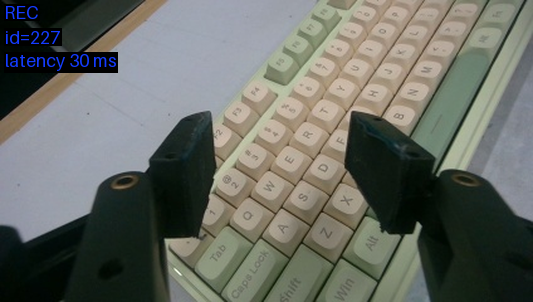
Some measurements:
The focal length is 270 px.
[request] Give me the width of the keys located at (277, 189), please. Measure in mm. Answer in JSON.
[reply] {"estimate_mm": 17}
